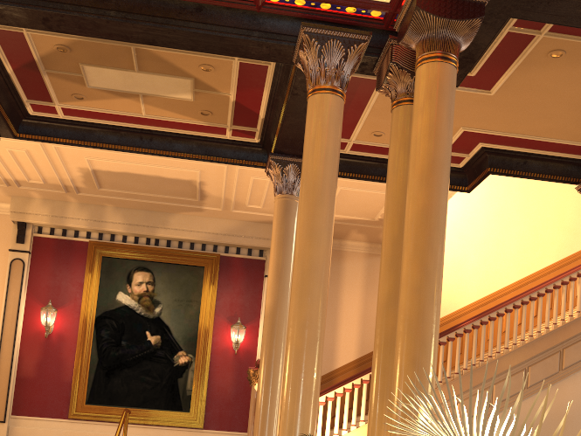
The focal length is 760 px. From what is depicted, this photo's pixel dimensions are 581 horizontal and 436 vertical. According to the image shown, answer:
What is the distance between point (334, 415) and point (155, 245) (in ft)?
16.1

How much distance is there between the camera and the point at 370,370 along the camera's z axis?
11330 millimetres

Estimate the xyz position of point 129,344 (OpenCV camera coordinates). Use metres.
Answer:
(-3.07, 2.42, 14.51)

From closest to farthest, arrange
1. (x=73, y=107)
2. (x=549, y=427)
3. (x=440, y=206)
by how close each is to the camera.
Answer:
(x=440, y=206) → (x=73, y=107) → (x=549, y=427)

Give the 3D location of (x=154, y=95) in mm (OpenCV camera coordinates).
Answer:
(-1696, -1456, 9867)

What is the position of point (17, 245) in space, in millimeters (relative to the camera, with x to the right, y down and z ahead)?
(-5177, 537, 14724)

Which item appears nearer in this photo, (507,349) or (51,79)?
(51,79)

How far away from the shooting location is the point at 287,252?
33.8 feet

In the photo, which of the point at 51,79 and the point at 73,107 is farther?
the point at 73,107

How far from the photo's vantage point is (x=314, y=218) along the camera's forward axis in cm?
712

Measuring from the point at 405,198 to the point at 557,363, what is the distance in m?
5.99

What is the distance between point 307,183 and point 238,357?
810cm

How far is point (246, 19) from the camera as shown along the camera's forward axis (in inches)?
308

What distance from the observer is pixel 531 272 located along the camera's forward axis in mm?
16164

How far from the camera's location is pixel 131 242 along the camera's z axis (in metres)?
15.1

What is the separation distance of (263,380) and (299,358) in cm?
322

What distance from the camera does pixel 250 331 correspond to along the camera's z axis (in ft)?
48.8

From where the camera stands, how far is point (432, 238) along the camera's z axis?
249 inches

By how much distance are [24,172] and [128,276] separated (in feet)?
9.14

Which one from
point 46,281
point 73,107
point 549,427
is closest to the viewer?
point 73,107

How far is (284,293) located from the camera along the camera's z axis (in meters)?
10.1

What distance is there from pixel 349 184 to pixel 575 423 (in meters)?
5.28

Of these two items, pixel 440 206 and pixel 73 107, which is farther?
pixel 73 107
